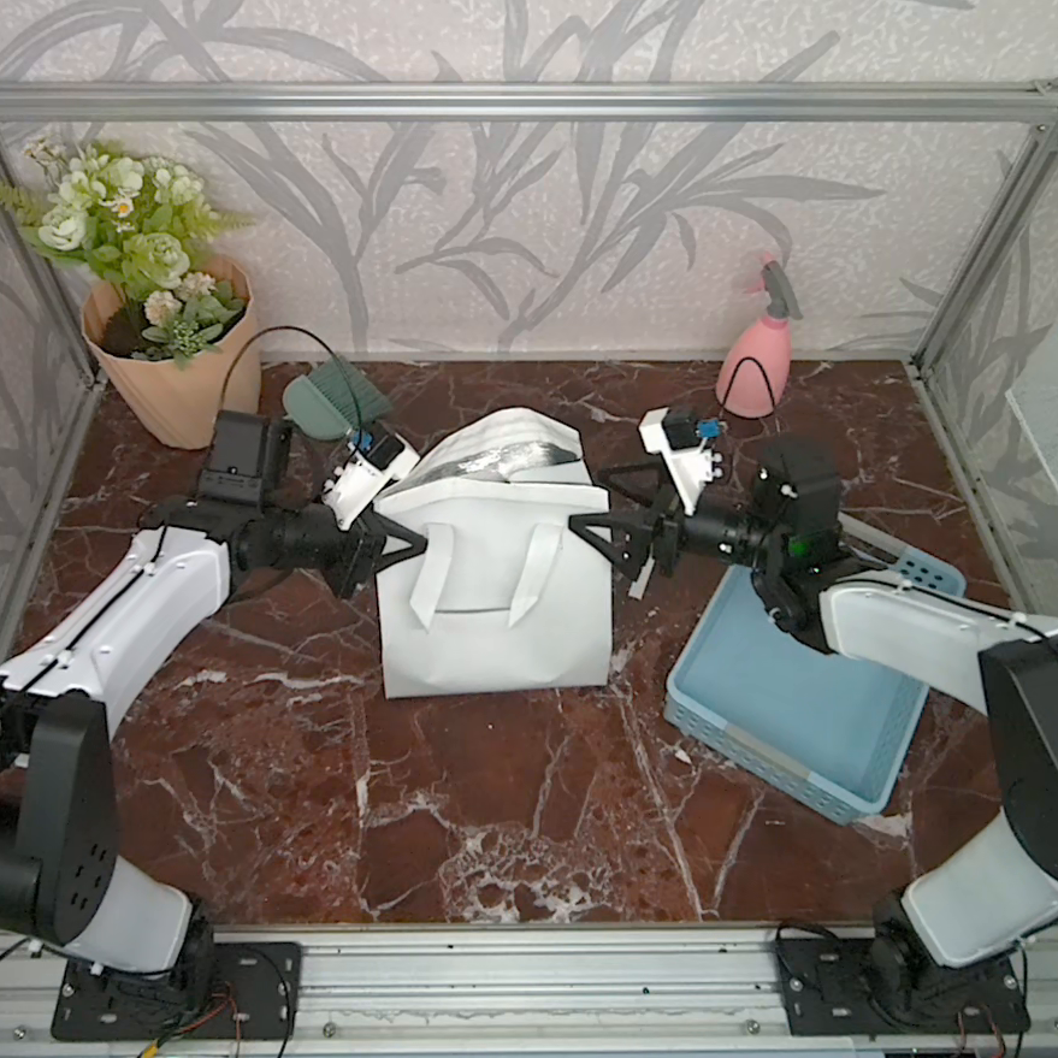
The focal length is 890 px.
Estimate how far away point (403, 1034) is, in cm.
74.1
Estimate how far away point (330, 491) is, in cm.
76.6
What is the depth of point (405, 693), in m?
0.920
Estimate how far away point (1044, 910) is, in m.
0.545
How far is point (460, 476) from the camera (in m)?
0.841
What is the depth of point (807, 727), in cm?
90.4
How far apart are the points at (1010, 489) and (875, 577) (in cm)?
56.6
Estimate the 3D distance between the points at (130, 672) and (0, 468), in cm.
67.1
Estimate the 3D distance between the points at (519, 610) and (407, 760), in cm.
19.8
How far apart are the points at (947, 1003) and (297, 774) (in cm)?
58.2
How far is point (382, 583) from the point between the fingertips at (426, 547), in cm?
5.4
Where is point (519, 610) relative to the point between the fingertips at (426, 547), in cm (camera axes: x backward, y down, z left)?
0.8, 5.9, -8.7
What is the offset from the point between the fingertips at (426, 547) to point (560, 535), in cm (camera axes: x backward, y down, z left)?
1.8, -1.3, -12.5
